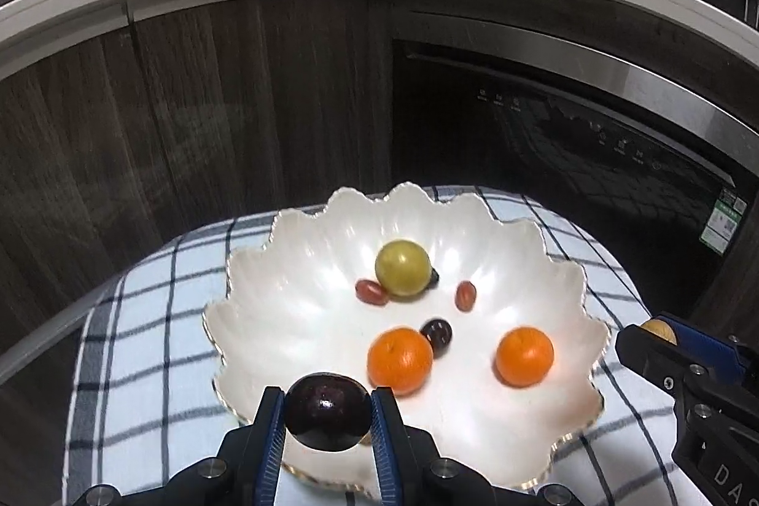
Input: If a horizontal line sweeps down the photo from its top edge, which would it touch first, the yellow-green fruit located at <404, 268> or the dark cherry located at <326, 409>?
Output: the yellow-green fruit
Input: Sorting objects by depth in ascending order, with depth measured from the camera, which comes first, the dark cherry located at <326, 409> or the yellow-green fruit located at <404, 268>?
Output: the dark cherry
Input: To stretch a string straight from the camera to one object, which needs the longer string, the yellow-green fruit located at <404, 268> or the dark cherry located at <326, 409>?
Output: the yellow-green fruit
